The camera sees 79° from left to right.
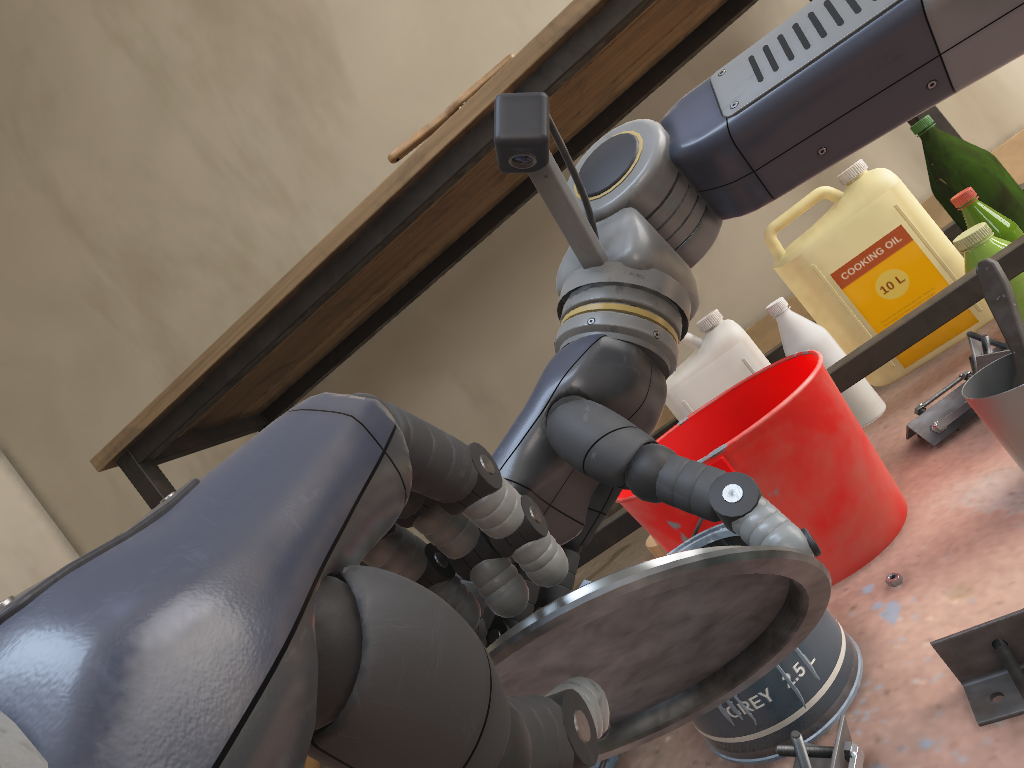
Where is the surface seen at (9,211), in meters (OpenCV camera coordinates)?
(-1.485, -0.510, 1.837)

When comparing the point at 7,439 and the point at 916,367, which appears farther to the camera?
the point at 7,439

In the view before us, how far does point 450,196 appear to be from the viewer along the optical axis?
1184 millimetres

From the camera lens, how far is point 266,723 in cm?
7.2

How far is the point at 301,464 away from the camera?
0.107 m

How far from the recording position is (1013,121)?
1.287m

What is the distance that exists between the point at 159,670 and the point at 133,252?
6.665ft

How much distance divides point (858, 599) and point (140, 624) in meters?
0.697

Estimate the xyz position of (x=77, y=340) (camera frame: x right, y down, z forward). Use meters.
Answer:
(-1.290, -0.129, 1.845)

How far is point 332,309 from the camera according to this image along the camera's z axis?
1293 millimetres

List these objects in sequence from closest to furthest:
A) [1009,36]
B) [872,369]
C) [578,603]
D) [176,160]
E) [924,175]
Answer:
[578,603]
[1009,36]
[872,369]
[924,175]
[176,160]

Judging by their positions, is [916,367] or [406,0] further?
[406,0]

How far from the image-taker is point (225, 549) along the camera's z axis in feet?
0.273

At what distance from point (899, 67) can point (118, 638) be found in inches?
12.56

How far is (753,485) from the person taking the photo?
208 millimetres

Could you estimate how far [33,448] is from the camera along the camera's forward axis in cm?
193.1

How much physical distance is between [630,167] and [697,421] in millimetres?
639

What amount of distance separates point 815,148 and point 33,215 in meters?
2.209

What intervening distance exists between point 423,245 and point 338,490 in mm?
1272

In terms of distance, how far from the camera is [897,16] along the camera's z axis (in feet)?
0.800

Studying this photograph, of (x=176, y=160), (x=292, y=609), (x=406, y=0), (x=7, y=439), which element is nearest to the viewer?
(x=292, y=609)

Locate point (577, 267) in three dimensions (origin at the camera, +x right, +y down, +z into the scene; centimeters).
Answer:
(3.3, -5.8, 30.9)

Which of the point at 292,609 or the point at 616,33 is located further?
the point at 616,33
